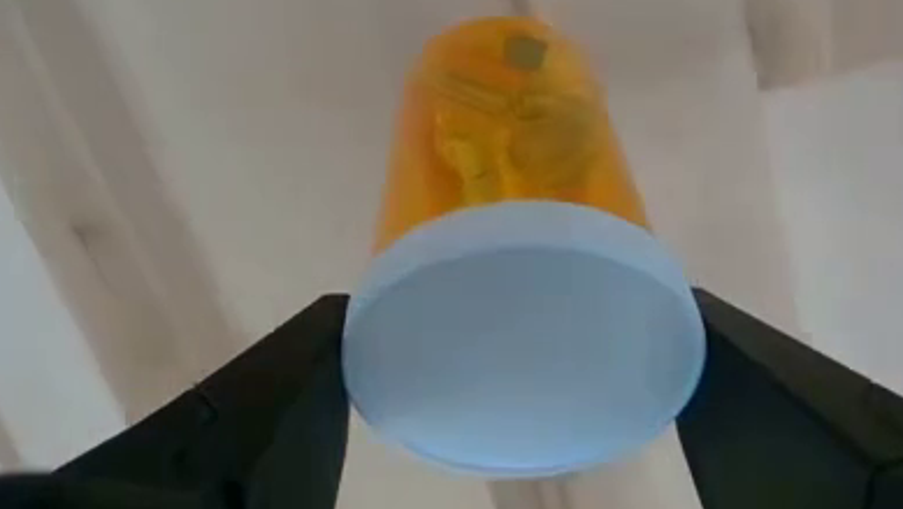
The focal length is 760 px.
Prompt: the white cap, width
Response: 4.3 centimetres

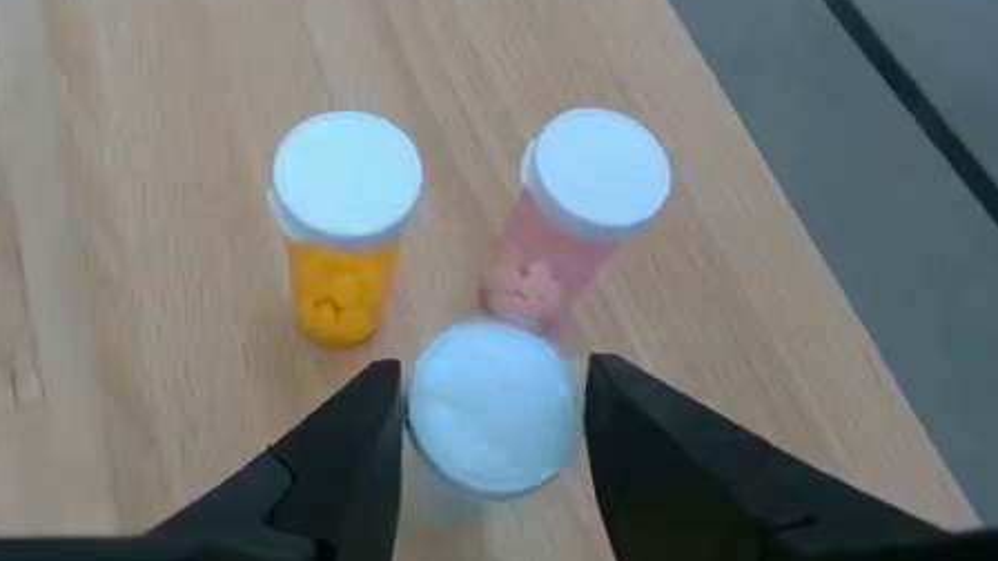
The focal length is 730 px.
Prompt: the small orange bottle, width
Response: 2.3 centimetres

